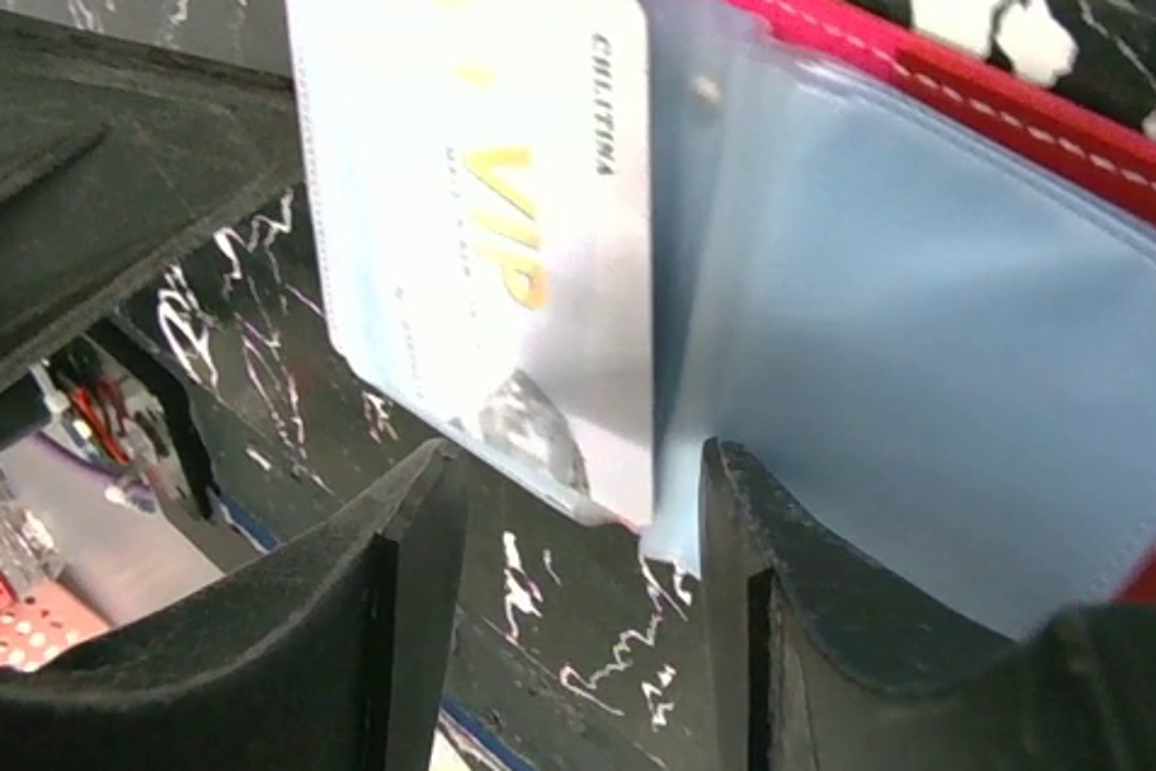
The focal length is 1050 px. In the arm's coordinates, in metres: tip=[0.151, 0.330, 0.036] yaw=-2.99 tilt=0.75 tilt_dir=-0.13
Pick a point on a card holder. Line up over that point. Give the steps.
Card holder: pixel (989, 364)
Where the gripper would land: (624, 425)
Gap right in the image: about 0.048 m
Gap up in the image: about 0.037 m
Image right, in the arm's axes = (cos(yaw), sin(yaw)) = (cos(-2.99), sin(-2.99)) = (-0.989, -0.151)
Image up, in the arm's axes = (-sin(yaw), cos(yaw)) = (0.151, -0.989)
Move = gap right * image right + gap up * image up = 0.048 * (-0.989, -0.151) + 0.037 * (0.151, -0.989) = (-0.042, -0.044) m
New position = tip + move = (0.151, 0.330) + (-0.042, -0.044) = (0.109, 0.286) m
Distance to move = sqrt((-0.042)^2 + (-0.044)^2) = 0.061 m
Lined up to begin with (within 0.02 m)? 0.061 >= 0.02, so no
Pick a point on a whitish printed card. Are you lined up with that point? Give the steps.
Whitish printed card: pixel (468, 59)
Where the gripper would land: (624, 425)
Gap right in the image: about -0.023 m
Gap up in the image: about 0.051 m
Image right, in the arm's axes = (cos(yaw), sin(yaw)) = (cos(-2.99), sin(-2.99)) = (-0.989, -0.151)
Image up, in the arm's axes = (-sin(yaw), cos(yaw)) = (0.151, -0.989)
Move = gap right * image right + gap up * image up = -0.023 * (-0.989, -0.151) + 0.051 * (0.151, -0.989) = (0.030, -0.047) m
New position = tip + move = (0.151, 0.330) + (0.030, -0.047) = (0.181, 0.283) m
Distance to move = sqrt(0.030^2 + (-0.047)^2) = 0.056 m
Lined up (within 0.02 m)? 0.056 >= 0.02, so no
